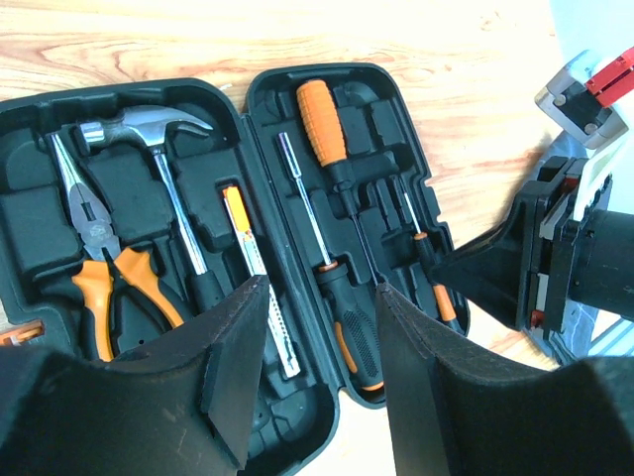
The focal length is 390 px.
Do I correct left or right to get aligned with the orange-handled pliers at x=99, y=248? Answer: Left
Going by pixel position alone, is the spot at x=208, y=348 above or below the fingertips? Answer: Below
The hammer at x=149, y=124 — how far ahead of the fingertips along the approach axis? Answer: 114 millimeters
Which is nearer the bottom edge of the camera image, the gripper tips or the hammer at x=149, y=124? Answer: The gripper tips
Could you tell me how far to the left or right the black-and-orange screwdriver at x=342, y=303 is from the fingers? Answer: Right by 13 millimeters
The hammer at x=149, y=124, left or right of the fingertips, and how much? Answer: Left by 105 millimeters
